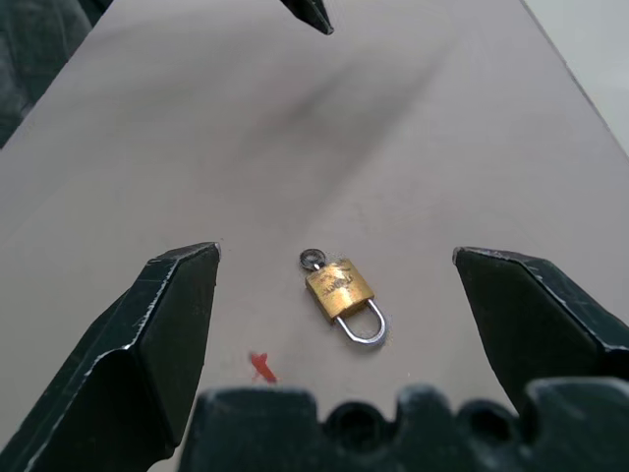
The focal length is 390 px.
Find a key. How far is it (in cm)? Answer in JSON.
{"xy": [312, 261], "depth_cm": 17.3}
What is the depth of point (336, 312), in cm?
15.6
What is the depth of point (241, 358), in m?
0.15
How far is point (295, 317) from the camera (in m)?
0.16
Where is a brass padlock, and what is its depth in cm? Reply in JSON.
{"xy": [341, 285], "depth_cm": 16.3}
